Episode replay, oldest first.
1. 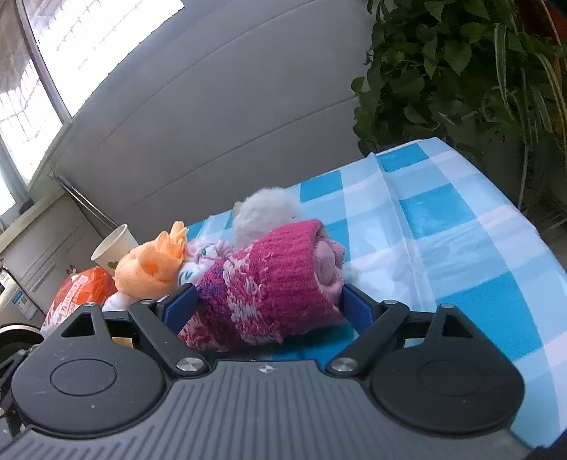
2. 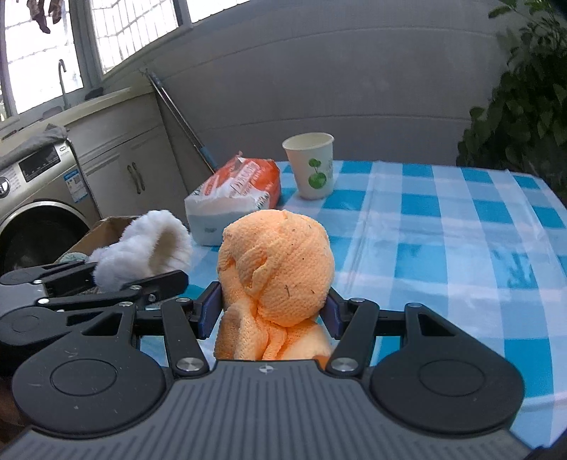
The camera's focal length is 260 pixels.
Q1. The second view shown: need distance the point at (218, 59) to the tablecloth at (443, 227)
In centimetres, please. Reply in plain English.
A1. roughly 92.1 centimetres

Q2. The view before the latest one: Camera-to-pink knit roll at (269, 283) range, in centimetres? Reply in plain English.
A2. That's 11.2 centimetres.

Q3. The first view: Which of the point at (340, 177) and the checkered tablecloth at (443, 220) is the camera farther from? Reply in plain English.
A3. The point at (340, 177) is farther.

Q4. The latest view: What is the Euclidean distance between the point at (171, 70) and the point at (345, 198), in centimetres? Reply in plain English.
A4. Estimated: 99.2 centimetres.

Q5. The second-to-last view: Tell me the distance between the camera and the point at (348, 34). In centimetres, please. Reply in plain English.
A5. I'd estimate 51.9 centimetres.

